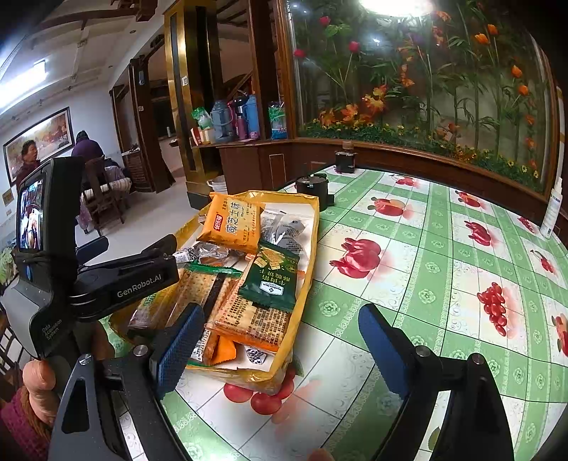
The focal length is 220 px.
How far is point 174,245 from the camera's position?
0.629 feet

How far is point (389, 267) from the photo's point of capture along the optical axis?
0.848 feet

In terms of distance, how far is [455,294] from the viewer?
0.20 metres

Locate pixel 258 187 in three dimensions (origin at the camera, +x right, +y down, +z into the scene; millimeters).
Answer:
(-166, -435, 1596)

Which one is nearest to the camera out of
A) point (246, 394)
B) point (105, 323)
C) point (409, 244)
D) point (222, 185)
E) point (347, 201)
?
point (246, 394)

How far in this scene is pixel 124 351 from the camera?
0.18 metres

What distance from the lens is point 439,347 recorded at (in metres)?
0.15

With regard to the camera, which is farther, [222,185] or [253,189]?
[222,185]

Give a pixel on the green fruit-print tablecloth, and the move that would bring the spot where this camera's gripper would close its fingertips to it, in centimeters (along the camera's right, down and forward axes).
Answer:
(426, 270), offset (19.4, -0.3, 11.5)

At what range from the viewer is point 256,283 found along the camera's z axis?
0.629 feet

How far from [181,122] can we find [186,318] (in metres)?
2.38

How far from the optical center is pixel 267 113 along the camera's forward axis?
54.98 inches

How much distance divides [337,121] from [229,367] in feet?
4.67

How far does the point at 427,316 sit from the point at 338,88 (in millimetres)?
1396

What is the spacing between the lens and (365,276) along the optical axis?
253 mm

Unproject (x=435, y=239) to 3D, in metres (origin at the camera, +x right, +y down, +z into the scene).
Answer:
(0.257, -0.009, 0.297)

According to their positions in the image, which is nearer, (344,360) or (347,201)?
(344,360)

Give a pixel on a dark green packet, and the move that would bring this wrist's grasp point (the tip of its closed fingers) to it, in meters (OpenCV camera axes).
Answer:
(272, 280), offset (-0.009, -0.003, 0.071)

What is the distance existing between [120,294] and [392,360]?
0.483 feet
